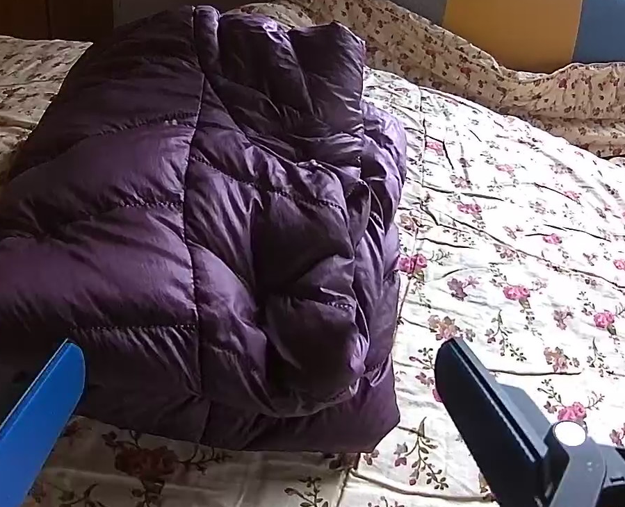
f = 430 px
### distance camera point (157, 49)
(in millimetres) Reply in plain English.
The image puts point (157, 49) at a depth of 249 mm.

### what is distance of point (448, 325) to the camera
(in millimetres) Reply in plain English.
From the viewpoint of this photo, point (448, 325) is 296 mm away.

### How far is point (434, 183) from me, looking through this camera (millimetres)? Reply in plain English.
The z-distance from the camera to point (434, 183) is 430 mm.

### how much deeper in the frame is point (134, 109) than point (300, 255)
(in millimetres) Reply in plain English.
Point (134, 109) is more remote from the camera than point (300, 255) by 35 mm.

